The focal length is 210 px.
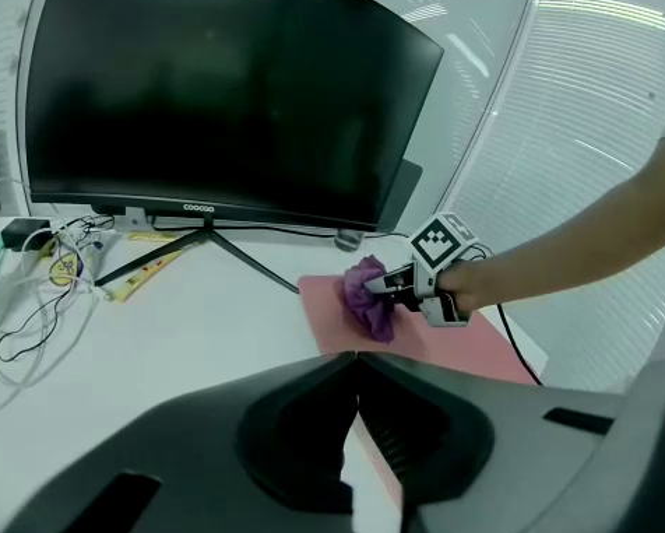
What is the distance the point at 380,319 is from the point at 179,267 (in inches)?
13.84

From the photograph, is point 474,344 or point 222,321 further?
point 474,344

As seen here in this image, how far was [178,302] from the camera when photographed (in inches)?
10.81

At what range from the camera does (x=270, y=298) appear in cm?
33.9

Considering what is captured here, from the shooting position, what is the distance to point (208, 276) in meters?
0.33

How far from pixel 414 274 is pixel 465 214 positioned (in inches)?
23.27

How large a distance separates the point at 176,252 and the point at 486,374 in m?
0.61

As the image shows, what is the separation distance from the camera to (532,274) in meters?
0.19

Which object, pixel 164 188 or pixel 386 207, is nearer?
pixel 164 188

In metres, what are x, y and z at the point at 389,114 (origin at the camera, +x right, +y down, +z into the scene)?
(0.085, -0.241, 0.276)

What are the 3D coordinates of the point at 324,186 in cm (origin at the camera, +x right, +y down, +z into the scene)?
(-1.4, -12.7, 32.4)

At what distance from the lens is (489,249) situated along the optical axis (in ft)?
2.00

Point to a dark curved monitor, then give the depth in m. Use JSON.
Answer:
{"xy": [228, 88], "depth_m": 0.199}

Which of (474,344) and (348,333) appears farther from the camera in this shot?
(474,344)

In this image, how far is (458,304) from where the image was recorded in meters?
0.27

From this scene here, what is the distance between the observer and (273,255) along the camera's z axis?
17.07 inches

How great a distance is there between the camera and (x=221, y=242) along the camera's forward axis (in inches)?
14.77

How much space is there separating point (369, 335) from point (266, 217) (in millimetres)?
250
